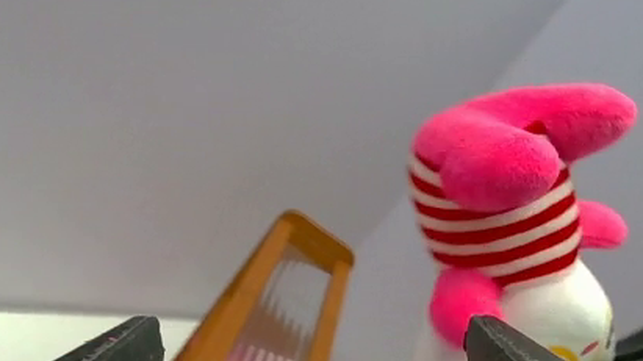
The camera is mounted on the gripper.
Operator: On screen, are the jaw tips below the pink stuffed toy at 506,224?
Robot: yes
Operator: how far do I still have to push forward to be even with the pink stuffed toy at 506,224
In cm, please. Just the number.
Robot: 10.8
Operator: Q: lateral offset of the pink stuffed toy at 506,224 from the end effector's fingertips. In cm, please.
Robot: right by 8.3
